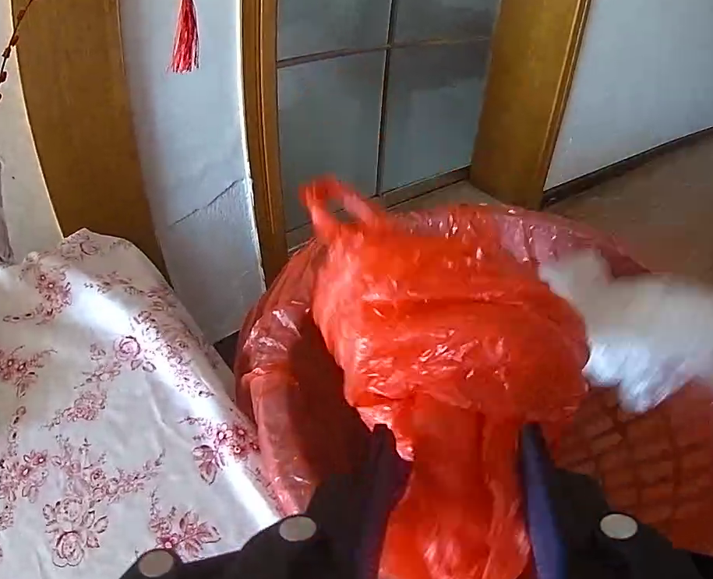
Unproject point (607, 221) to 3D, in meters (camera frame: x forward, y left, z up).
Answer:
(1.625, -0.937, 0.273)

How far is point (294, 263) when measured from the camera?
0.28 meters

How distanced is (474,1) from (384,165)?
603mm

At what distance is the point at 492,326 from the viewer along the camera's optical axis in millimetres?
123

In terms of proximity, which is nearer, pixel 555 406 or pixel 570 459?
pixel 555 406

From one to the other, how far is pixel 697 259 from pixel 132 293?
1.87 meters

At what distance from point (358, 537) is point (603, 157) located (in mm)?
2035

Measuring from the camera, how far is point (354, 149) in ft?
4.51

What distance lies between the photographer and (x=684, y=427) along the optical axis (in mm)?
249

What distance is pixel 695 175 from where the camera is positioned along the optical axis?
6.829 ft

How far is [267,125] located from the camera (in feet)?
2.66

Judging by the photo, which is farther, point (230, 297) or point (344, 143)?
point (344, 143)

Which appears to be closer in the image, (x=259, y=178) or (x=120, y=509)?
(x=120, y=509)

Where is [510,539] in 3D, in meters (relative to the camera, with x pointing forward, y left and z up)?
(0.104, -0.037, -0.063)

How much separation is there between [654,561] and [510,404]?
0.06 meters

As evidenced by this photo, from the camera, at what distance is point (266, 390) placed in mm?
213

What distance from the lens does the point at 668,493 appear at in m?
0.24

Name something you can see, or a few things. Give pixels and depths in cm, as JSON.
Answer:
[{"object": "crumpled red bag", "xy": [453, 351], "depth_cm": 12.4}]
